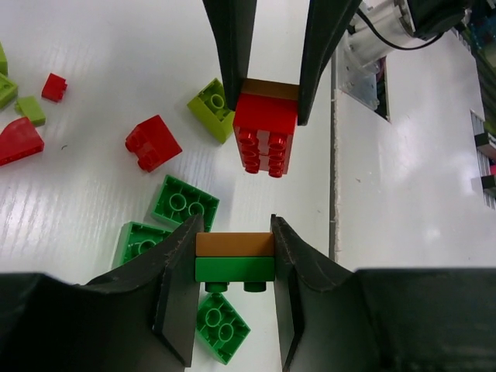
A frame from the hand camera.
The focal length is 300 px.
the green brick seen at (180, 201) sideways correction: 1.8 in left
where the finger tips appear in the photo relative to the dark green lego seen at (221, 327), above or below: above
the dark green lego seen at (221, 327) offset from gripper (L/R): 0.6 in left
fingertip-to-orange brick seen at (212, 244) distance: 1.2 in
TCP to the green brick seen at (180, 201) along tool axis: 2.3 in
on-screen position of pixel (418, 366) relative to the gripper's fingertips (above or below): below
